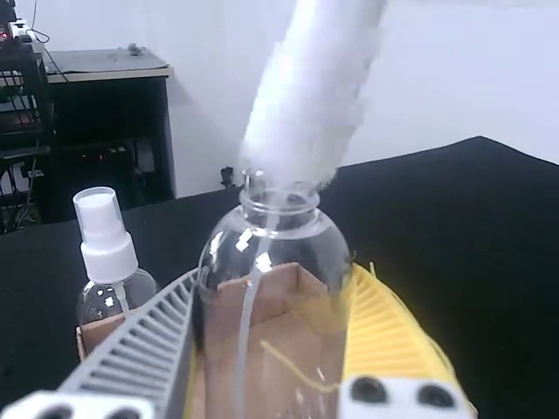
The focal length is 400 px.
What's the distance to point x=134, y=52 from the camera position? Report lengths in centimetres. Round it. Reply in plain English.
Point x=134, y=52 lies at roughly 195 centimetres from the camera.
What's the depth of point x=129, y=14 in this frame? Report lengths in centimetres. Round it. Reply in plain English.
The distance from the camera to point x=129, y=14 is 189 centimetres.
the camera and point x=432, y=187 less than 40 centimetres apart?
No
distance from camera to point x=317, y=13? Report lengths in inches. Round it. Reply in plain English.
Point x=317, y=13 sits 3 inches from the camera.
